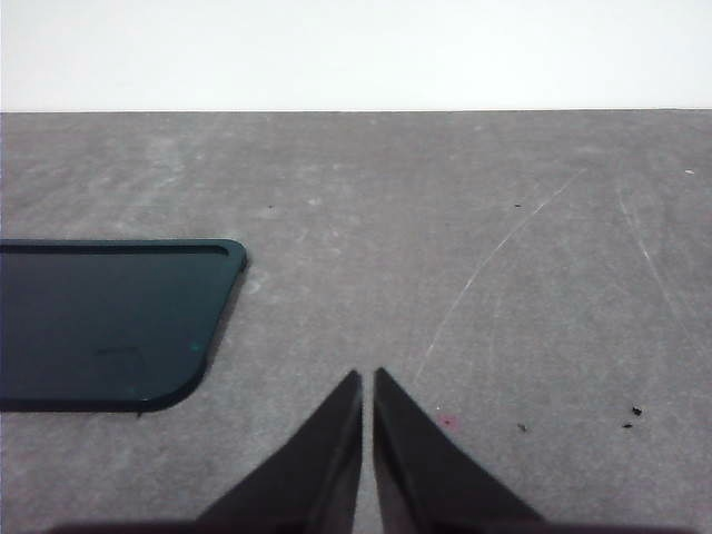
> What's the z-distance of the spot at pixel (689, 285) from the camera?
I'd estimate 35.0 centimetres.
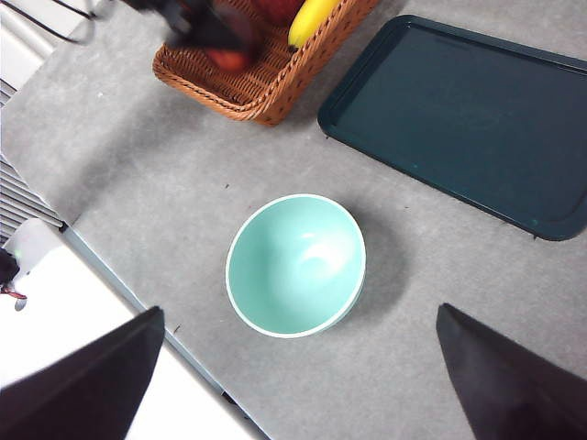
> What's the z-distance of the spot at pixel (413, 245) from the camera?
I'd estimate 35.9 centimetres.
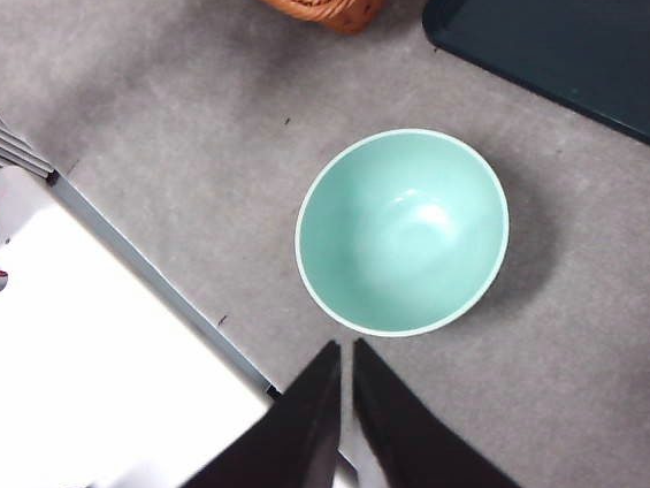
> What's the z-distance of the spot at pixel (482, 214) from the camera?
I'd estimate 30.3 centimetres.
